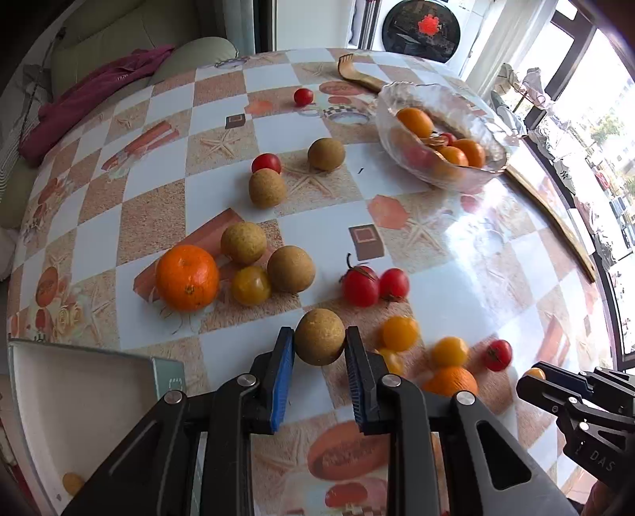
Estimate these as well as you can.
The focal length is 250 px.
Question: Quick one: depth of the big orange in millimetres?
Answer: 112 mm or so.

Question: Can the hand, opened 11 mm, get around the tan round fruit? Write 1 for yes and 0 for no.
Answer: 0

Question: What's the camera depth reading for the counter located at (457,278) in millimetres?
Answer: About 157 mm from the camera.

